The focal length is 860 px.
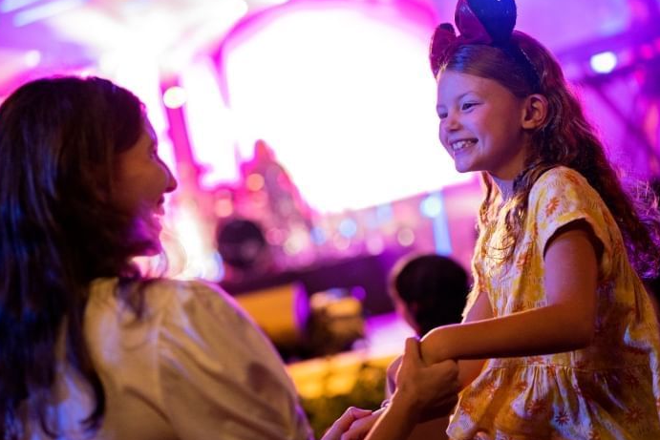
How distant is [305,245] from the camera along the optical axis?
8.19 meters

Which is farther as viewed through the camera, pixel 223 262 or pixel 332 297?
pixel 223 262

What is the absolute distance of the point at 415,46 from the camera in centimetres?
871

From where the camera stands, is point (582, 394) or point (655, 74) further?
point (655, 74)

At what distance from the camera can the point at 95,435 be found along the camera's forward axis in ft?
3.07

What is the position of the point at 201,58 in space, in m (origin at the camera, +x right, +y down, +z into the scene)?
(-1.43, -1.79, 9.56)

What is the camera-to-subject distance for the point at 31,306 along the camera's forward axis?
0.98m

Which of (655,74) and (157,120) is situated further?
(157,120)

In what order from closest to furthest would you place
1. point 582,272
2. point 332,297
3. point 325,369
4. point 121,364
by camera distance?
point 121,364 → point 582,272 → point 325,369 → point 332,297

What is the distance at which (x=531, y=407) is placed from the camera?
4.46 feet

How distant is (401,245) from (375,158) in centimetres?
125

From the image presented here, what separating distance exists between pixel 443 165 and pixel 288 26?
2229 millimetres

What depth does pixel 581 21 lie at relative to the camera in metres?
8.03

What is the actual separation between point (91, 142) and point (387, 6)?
803 cm

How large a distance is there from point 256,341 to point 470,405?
1.85ft

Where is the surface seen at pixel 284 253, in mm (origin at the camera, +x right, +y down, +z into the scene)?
(-429, 313, 8053)

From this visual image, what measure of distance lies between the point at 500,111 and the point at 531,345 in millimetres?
463

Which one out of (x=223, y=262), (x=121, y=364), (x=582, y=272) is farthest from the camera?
(x=223, y=262)

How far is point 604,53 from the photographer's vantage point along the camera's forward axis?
24.6ft

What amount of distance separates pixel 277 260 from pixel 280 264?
0.07 meters

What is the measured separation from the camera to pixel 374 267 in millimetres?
7351

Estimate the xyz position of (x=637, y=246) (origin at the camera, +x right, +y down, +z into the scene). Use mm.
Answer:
(522, 46, 1498)

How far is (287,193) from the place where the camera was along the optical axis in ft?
27.1
